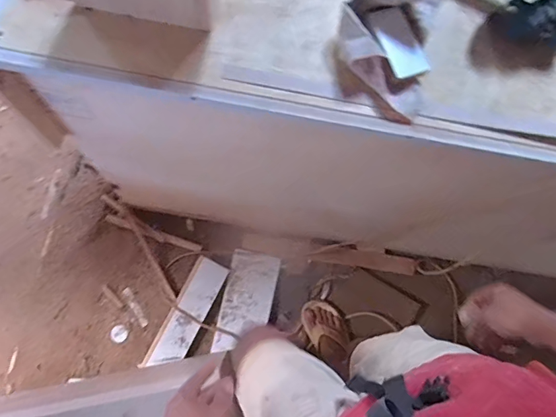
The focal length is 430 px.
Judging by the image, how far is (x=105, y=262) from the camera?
140.6cm

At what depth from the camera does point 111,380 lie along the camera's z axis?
1.328 meters

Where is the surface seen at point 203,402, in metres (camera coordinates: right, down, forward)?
(-0.088, 0.229, 0.507)

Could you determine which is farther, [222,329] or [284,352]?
[222,329]

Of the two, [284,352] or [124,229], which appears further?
[124,229]

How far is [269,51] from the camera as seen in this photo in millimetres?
638

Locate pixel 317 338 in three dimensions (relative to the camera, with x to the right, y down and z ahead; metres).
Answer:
(0.125, 0.415, 1.368)

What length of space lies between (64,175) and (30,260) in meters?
0.302

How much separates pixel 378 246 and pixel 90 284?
960mm

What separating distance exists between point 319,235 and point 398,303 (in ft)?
1.117

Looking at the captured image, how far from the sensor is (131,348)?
137.1 cm

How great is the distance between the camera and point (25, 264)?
1.431 metres

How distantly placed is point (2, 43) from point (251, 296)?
1.006 meters

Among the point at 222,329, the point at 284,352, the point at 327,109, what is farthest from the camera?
the point at 222,329

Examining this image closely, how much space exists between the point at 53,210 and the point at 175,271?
1.533 feet

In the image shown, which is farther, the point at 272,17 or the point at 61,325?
the point at 61,325

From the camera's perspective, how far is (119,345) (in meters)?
1.372

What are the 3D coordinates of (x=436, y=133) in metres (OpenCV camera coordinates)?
(0.229, -0.108, 0.621)

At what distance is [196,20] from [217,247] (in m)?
0.914

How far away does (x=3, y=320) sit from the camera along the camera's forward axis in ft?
4.586

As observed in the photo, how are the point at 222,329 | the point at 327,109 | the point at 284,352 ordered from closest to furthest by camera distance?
the point at 327,109, the point at 284,352, the point at 222,329

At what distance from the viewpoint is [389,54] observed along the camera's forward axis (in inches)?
24.03

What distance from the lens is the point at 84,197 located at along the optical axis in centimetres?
143.4
